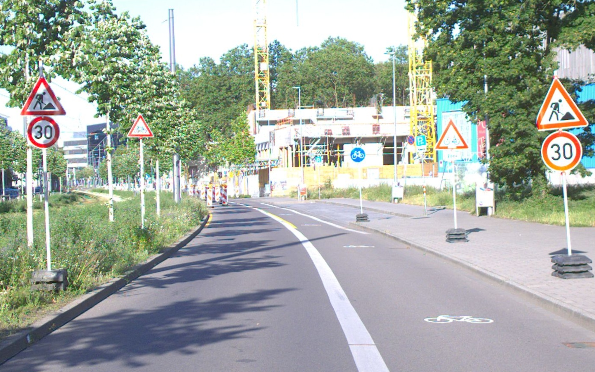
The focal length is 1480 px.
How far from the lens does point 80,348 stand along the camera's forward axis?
13807 millimetres

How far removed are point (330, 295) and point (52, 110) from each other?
4.66m

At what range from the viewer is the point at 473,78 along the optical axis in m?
54.9

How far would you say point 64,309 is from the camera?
55.6 feet

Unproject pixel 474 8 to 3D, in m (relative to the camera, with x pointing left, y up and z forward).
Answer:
(-6.81, 6.75, 56.79)

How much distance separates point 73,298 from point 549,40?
131ft

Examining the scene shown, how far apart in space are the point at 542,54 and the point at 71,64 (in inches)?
1268

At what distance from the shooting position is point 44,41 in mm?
23145

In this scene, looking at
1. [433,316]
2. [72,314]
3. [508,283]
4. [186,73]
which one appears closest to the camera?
[72,314]

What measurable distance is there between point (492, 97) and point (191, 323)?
3835 cm

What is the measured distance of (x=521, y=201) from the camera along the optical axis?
5364 cm

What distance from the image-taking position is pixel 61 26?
2398 centimetres

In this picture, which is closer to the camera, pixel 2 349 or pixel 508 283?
pixel 2 349

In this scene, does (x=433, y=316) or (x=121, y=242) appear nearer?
(x=433, y=316)

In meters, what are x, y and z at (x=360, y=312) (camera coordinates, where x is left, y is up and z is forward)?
(-0.76, -1.52, 17.84)

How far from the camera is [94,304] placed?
57.6 ft

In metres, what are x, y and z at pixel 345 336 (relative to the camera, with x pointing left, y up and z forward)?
(-0.49, -1.52, 14.97)

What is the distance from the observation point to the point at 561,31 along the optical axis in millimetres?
54680

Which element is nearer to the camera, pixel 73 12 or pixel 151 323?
pixel 151 323

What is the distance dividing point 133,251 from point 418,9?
1412 inches

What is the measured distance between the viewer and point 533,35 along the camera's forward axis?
52.9m

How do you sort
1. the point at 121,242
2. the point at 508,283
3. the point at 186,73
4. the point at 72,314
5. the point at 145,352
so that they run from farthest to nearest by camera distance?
the point at 186,73 → the point at 121,242 → the point at 508,283 → the point at 72,314 → the point at 145,352

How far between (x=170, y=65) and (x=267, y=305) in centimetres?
2565
